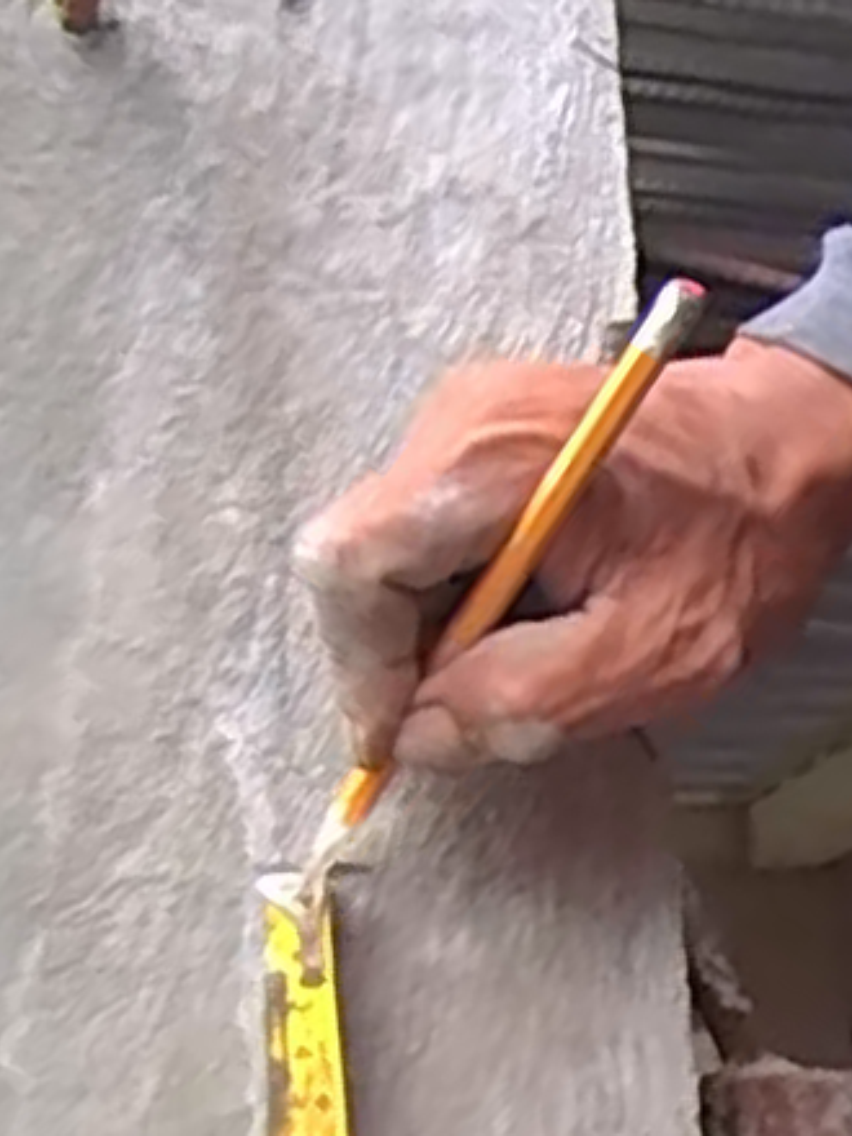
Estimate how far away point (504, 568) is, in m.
0.345
